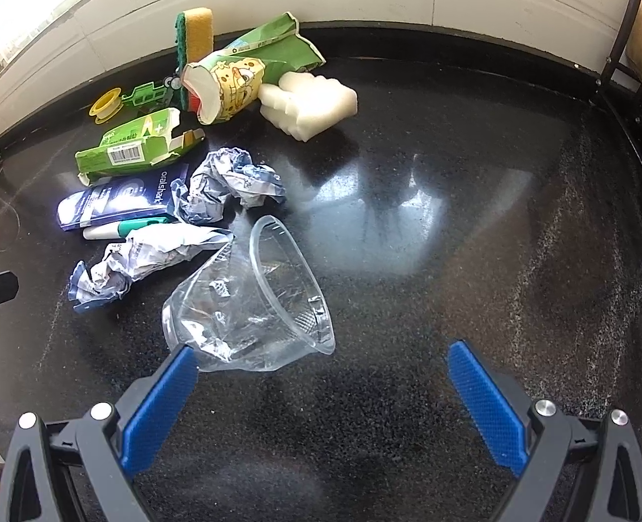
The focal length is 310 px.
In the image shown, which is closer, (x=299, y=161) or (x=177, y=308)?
(x=177, y=308)

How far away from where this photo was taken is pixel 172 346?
0.414 ft

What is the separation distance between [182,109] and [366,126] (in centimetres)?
17.1

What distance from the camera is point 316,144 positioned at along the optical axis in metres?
0.218

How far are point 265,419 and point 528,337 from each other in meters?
0.156

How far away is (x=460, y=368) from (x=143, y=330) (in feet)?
0.603

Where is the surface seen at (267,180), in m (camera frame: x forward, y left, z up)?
(0.179, 0.032, 0.049)

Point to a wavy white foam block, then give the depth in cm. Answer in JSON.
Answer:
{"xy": [308, 105], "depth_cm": 18.6}

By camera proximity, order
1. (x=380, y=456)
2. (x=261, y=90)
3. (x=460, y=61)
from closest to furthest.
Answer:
1. (x=380, y=456)
2. (x=261, y=90)
3. (x=460, y=61)

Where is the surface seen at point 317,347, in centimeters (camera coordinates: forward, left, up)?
(11.7, 0.1, -3.4)

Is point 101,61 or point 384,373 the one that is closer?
point 384,373

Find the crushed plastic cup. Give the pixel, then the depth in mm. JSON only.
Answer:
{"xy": [248, 302], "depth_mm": 123}

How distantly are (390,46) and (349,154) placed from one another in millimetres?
154

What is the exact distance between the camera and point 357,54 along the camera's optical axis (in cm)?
26.4

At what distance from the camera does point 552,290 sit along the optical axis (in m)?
0.153

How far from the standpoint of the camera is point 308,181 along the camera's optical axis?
204 millimetres

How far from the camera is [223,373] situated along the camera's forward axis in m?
0.157

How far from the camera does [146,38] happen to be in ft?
0.846

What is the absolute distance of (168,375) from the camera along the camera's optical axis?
0.087 meters

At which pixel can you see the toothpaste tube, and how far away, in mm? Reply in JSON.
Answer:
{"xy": [123, 203], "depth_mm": 202}
